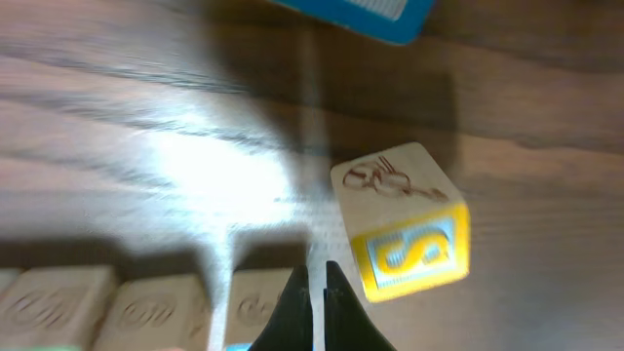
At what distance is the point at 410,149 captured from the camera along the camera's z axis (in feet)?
0.319

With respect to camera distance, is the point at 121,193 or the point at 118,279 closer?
the point at 121,193

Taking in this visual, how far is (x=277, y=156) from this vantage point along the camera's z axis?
97mm

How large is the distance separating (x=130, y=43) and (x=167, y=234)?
6.3 cm

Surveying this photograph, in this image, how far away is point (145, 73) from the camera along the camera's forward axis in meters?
0.080

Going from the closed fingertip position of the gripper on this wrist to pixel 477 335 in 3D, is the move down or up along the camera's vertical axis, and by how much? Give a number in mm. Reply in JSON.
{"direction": "down", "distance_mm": 55}

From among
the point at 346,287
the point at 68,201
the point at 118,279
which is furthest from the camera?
the point at 118,279

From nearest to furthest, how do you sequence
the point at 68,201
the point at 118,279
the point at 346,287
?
the point at 346,287 → the point at 68,201 → the point at 118,279

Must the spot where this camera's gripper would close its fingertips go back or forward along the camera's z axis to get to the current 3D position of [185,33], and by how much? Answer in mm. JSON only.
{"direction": "back", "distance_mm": 19}

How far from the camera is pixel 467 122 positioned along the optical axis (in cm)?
9.7

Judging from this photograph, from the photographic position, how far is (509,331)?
17.6 centimetres

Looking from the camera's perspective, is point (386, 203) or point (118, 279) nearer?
point (386, 203)

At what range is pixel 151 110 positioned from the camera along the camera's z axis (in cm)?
8.5

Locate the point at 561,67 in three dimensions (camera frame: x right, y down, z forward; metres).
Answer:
(0.073, -0.031, 0.090)

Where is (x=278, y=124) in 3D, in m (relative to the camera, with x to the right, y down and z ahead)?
(-0.009, -0.014, 0.091)

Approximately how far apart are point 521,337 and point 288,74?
0.663 feet

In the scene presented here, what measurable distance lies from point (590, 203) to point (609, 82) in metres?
0.053

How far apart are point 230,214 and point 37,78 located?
63mm

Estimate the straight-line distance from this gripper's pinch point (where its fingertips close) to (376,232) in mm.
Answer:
31

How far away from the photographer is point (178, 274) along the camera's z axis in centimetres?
12.2

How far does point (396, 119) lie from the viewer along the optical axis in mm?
94

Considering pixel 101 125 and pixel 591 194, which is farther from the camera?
pixel 591 194

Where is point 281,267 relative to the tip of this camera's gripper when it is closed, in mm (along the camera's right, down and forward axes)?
(-11, 2, 31)

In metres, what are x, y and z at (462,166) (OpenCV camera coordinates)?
(0.052, -0.003, 0.107)

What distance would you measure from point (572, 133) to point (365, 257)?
8.4 centimetres

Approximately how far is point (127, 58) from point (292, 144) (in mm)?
48

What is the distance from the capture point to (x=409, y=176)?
0.088m
